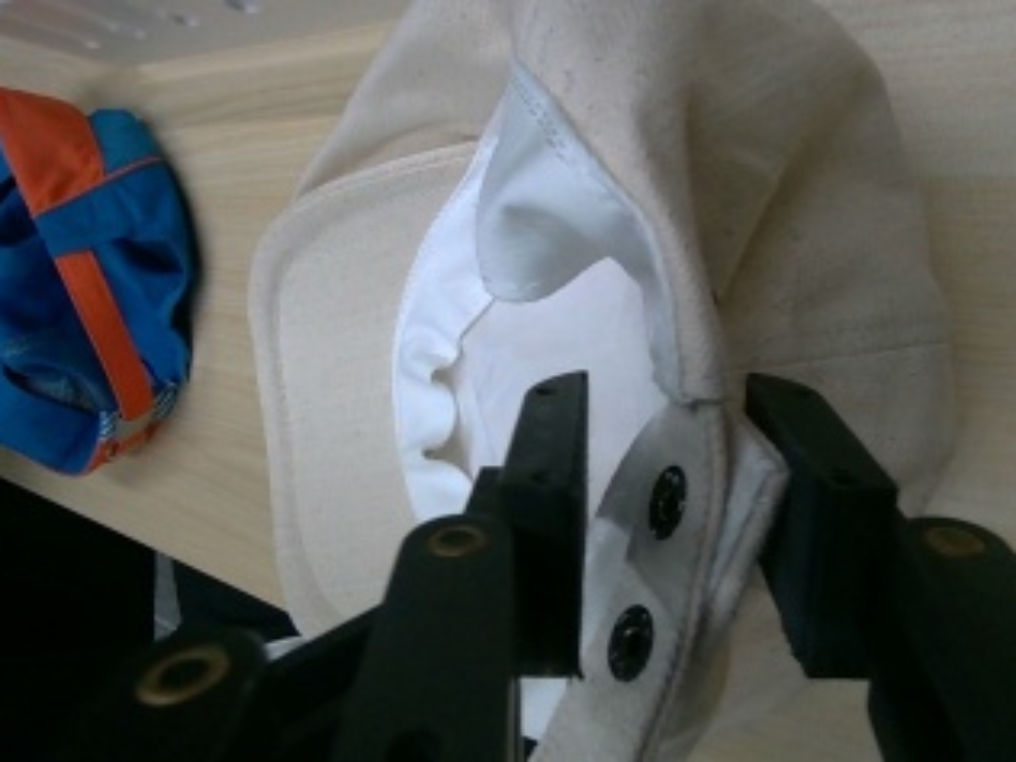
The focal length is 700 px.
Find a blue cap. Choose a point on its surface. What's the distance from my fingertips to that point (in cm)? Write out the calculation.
Where the fingertips would meet: pixel (661, 439), depth ≈ 11.2 cm
Blue cap: pixel (72, 274), depth ≈ 29.4 cm
Forward = object depth - fingertip depth = 29.4 - 11.2 = 18.2 cm
Right of the fingertips ≈ -23.6 cm
Down from the fingertips ≈ -5.6 cm
Distance = √(forward² + right² + down²) = √(18.2² + (-23.6)² + (-5.6)²) = 30.3 cm
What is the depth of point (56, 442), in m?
0.35
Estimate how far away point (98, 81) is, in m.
0.35
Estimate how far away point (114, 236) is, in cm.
29.8
